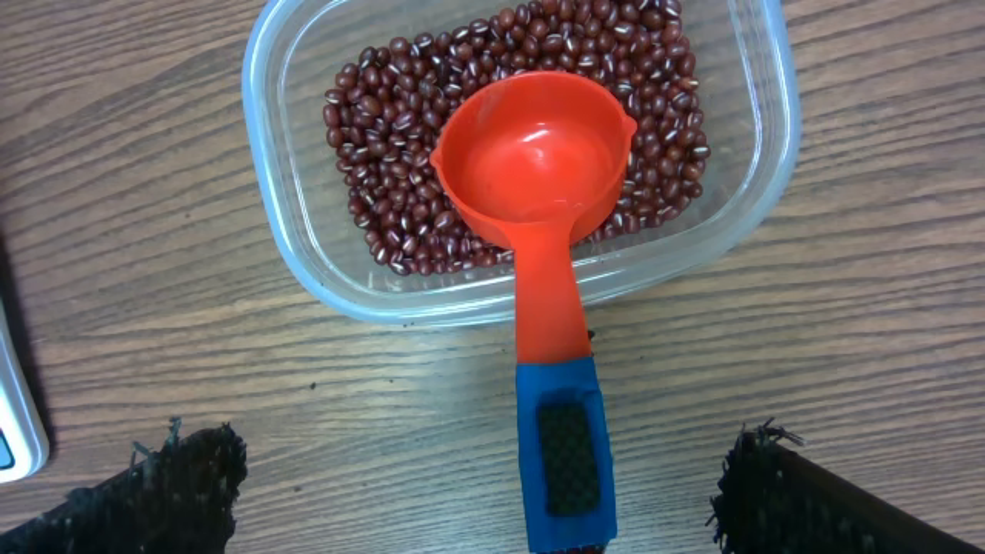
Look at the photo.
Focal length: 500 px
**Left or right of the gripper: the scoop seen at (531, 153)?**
right

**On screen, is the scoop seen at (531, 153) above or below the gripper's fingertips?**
above

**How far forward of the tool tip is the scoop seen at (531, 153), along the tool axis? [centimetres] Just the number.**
11.5

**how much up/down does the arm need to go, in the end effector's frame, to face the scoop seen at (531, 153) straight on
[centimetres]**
up 3.5

